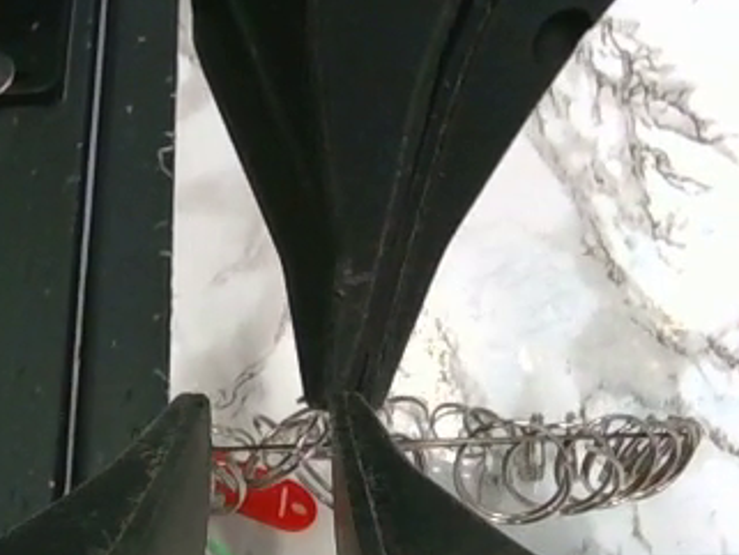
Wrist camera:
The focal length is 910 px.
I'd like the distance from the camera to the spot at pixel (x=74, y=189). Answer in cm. The depth is 37.0cm.
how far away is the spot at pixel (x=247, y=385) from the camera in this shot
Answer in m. 0.326m.
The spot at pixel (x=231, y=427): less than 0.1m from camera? no
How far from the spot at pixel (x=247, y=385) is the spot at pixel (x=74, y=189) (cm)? The distance is about 11.8cm.
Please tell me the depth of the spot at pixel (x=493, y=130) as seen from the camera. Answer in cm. 13.1cm, roughly.
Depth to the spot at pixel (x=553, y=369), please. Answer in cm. Its depth is about 33.4cm.
